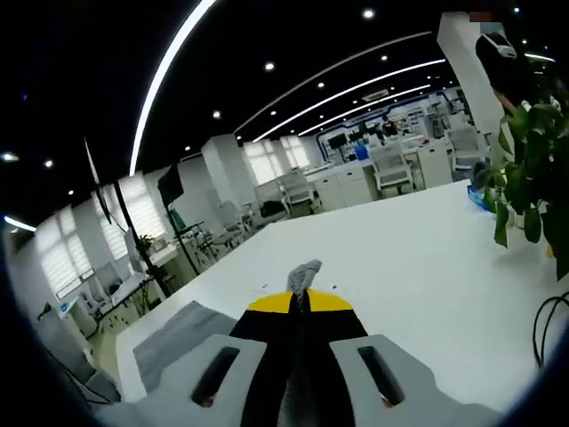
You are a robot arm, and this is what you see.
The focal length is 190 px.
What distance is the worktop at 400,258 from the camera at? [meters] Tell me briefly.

The camera sees the worktop at 400,258 at a depth of 0.40 m.

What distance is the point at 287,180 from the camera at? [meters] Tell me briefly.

The camera sees the point at 287,180 at a depth of 3.11 m.

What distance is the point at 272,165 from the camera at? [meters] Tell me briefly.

The camera sees the point at 272,165 at a depth of 5.82 m.

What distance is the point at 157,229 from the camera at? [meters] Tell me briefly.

The camera sees the point at 157,229 at a depth of 3.85 m.

